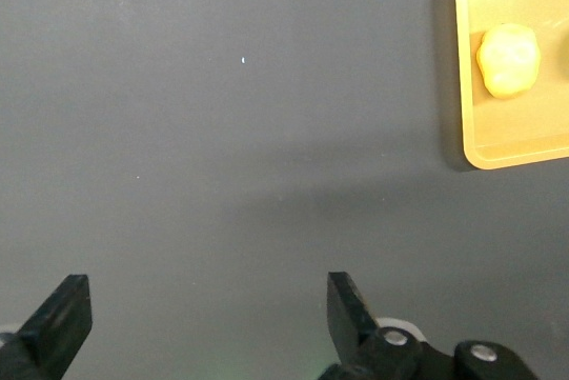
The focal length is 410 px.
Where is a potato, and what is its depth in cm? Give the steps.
Location: (508, 60)
Edges: (500, 26), (518, 94)
Span in the image = √((518 − 500)² + (94 − 26)²) = 70 px
Actual span ≈ 8.8 cm
Distance = focal length × actual span / span in the image = 410 × 8.8 / 70 = 51.5 cm
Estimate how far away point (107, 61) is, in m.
0.539
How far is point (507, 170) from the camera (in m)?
0.569
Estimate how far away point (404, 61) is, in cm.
53.7
